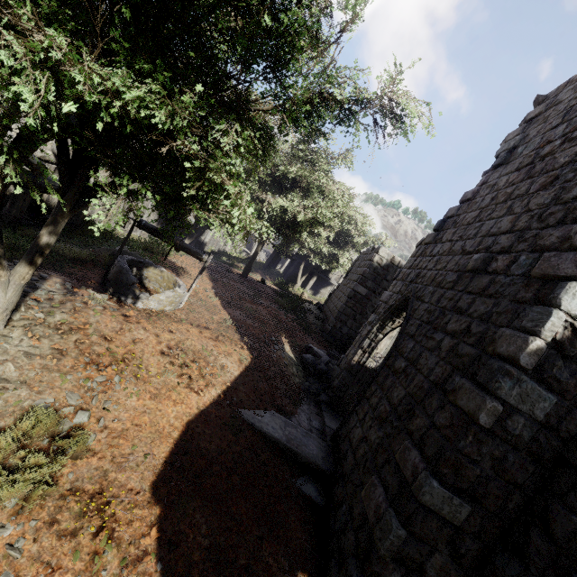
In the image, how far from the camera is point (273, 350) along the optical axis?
9.02 meters

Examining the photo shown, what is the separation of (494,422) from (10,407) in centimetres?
610

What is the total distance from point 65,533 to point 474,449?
188 inches

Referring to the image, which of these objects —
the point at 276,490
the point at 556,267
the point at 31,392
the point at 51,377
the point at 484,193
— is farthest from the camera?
the point at 484,193

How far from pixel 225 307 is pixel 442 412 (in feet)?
25.6

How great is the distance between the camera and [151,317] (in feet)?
22.6

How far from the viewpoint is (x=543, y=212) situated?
15.0ft

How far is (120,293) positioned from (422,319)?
7.11m

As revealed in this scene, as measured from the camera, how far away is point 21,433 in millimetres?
3426

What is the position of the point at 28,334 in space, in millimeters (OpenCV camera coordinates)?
(-4054, 724, 4496)

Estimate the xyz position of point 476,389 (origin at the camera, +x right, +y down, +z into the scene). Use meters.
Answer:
(2.44, 1.30, 3.74)

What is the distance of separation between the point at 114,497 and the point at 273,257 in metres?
25.8

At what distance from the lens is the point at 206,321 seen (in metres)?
8.32

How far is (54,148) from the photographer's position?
11.3m

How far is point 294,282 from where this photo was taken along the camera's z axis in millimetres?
30734

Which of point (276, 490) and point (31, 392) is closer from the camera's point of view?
point (31, 392)

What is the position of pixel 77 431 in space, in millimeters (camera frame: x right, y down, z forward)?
(-2928, 1979, 3996)

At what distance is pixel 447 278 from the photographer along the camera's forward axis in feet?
20.3

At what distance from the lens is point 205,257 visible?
8250mm

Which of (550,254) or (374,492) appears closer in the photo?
(550,254)

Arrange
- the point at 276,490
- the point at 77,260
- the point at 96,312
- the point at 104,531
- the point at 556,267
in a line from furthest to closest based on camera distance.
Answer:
the point at 77,260
the point at 96,312
the point at 276,490
the point at 556,267
the point at 104,531

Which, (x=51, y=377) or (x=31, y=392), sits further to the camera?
(x=51, y=377)

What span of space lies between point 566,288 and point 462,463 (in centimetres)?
243
